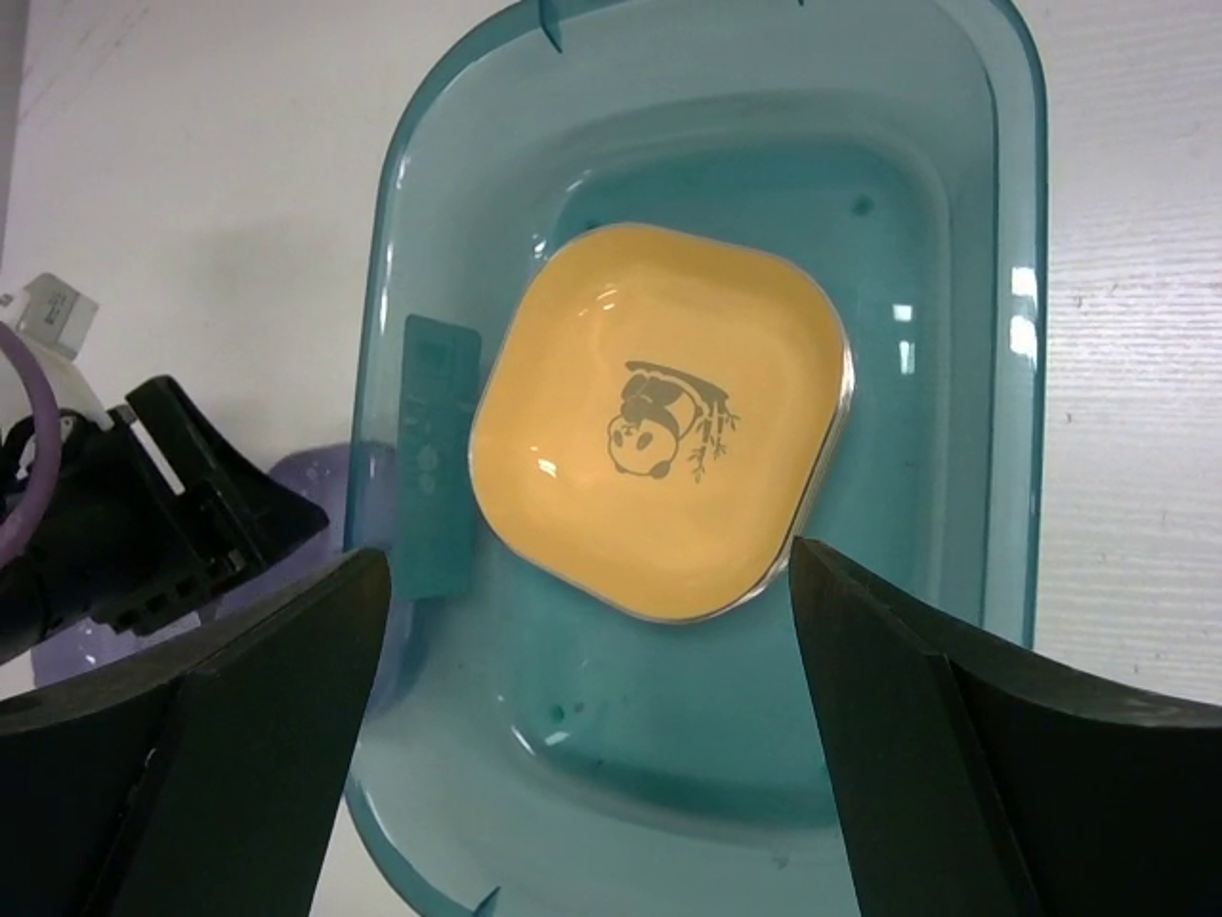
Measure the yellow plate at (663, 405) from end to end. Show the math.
True size ≈ 14.7 cm
Edges: (590, 593), (727, 245)
Size in pixels = √((727 - 590)² + (593 - 245)²) = 374 px
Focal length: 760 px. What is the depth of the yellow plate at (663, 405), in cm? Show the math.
Depth = focal length · true size / size in pixels = 760 · 14.7 / 374 = 29.9 cm
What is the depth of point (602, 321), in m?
0.330
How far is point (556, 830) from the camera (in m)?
0.347
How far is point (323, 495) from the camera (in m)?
0.412
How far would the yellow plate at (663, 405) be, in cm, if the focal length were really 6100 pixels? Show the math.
Depth = focal length · true size / size in pixels = 6100 · 14.7 / 374 = 239.8 cm
